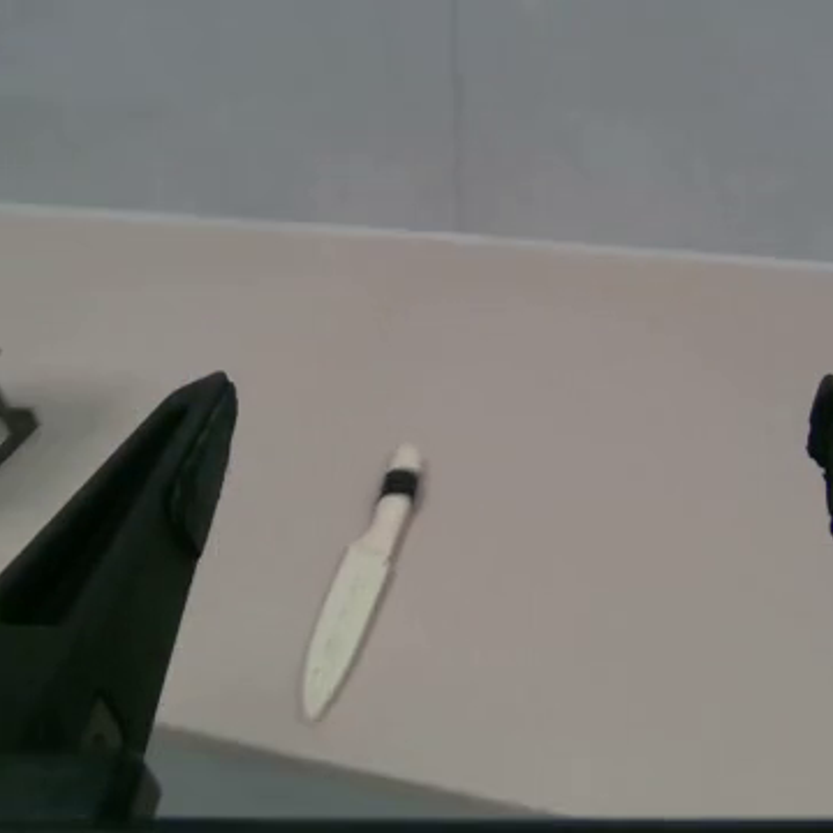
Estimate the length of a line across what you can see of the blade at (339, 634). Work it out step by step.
Actual size ≈ 10.1 cm
Edges: (308, 718), (371, 549)
Apparent size = sqrt((371 - 308)^2 + (718 - 549)^2) = 180 px
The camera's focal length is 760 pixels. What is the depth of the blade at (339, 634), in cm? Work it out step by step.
Depth = focal length * actual size / apparent size = 760 * 10.1 / 180 = 42.6 cm
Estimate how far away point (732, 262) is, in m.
0.714
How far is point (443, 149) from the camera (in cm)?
77.7
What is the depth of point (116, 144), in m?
0.864
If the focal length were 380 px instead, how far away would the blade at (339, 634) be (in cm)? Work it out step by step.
Depth = focal length * actual size / apparent size = 380 * 10.1 / 180 = 21.3 cm
